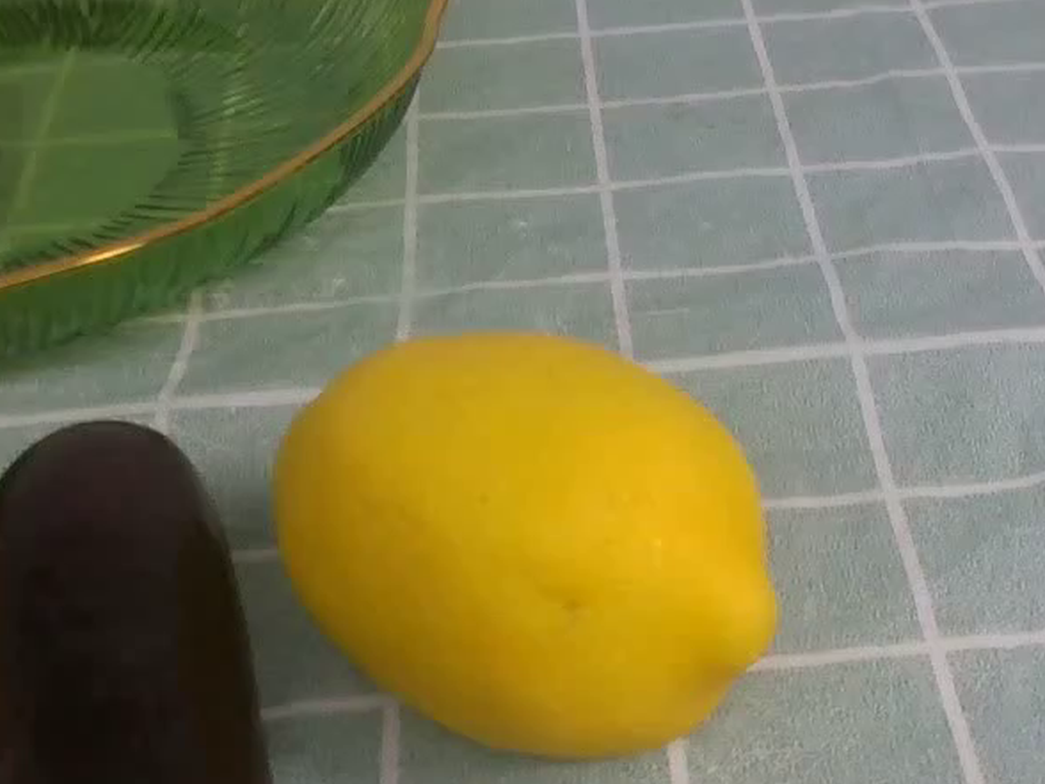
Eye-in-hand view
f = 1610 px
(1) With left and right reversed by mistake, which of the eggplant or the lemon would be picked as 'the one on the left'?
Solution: The lemon.
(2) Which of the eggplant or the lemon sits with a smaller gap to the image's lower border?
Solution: The eggplant.
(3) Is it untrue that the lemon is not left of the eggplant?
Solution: No.
